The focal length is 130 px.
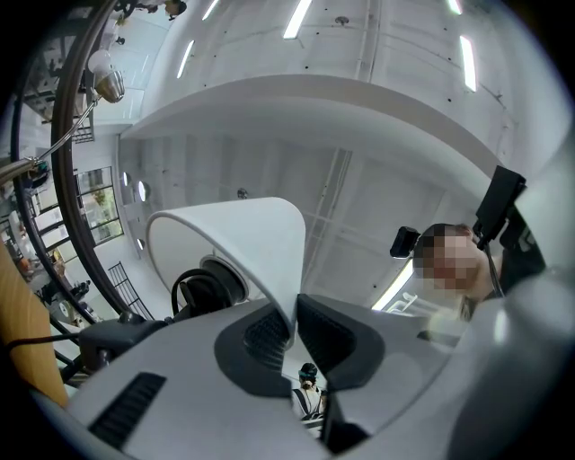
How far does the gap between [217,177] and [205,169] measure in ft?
1.69

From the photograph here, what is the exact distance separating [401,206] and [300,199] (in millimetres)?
1711

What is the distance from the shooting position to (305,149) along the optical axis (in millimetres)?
2089

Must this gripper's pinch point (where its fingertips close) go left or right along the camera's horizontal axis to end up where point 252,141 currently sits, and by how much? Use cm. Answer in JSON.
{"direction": "left", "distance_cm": 75.4}

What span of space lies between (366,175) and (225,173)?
2917mm

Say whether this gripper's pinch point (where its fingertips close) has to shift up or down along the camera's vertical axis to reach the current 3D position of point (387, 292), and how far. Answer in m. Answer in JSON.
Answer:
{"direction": "down", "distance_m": 0.944}

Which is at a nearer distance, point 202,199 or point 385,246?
point 385,246

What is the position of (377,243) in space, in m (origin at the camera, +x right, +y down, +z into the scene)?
(1.534, 0.228, 2.115)

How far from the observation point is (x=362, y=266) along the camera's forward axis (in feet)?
7.71

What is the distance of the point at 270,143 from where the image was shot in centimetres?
226.8

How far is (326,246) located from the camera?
2.47 metres

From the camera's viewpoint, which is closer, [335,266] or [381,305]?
[381,305]

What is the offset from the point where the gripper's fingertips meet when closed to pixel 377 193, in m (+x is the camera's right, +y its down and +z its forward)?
(1.380, -0.626, 1.772)

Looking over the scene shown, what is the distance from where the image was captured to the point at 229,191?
301.2 cm

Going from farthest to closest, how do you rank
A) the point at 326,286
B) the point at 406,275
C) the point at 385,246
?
the point at 326,286 > the point at 385,246 > the point at 406,275

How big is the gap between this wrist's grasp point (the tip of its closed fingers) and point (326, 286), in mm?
3047

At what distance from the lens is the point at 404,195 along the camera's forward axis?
172.2 cm

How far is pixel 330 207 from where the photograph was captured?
7.214ft

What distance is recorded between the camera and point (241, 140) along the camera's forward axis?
2.44m

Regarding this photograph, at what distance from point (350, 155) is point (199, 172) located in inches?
142.05

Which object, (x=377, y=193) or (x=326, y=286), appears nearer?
(x=377, y=193)

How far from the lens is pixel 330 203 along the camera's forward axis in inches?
85.72

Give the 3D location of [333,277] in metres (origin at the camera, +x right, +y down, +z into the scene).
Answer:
(0.918, 0.981, 2.657)

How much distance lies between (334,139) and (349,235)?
1.59 metres

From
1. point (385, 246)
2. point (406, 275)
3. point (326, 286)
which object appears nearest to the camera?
point (406, 275)

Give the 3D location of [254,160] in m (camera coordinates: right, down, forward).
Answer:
(-0.698, -1.402, 2.512)

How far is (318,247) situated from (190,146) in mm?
4194
